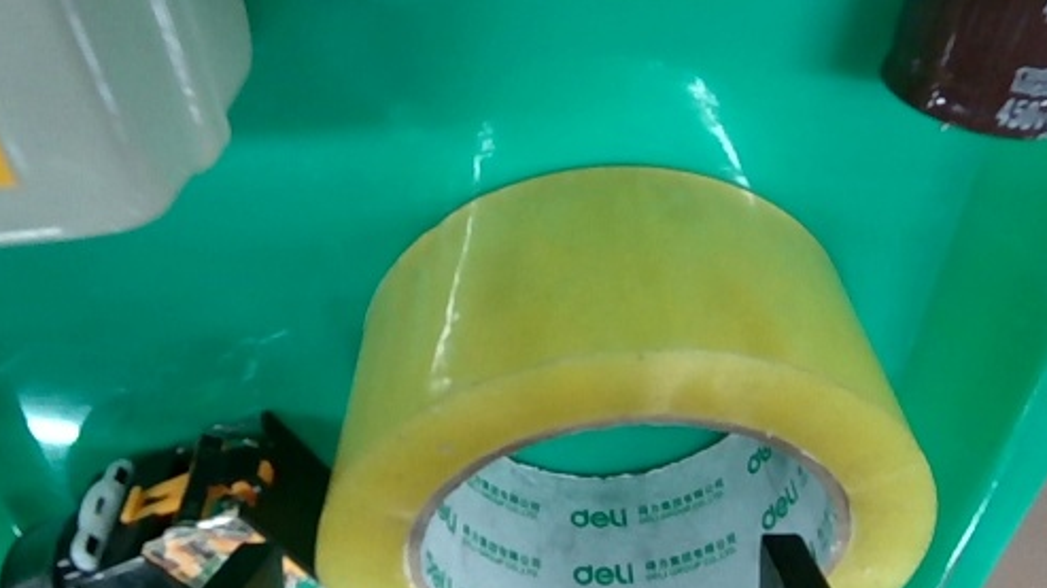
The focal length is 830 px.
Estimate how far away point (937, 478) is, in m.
0.19
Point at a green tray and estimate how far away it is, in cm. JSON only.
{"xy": [470, 32], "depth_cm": 13.6}
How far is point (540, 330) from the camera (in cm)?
12.6
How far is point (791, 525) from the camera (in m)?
0.17
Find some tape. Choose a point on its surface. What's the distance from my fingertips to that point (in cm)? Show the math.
Where the fingertips would meet: at (526, 555), depth ≈ 16.4 cm
Tape: at (597, 298), depth ≈ 12.9 cm
Forward = object depth - fingertip depth = 12.9 - 16.4 = -3.5 cm
Right of the fingertips ≈ 1.3 cm
Down from the fingertips ≈ -5.4 cm
Straight-line distance = √(forward² + right² + down²) = √((-3.5)² + 1.3² + (-5.4)²) = 6.6 cm
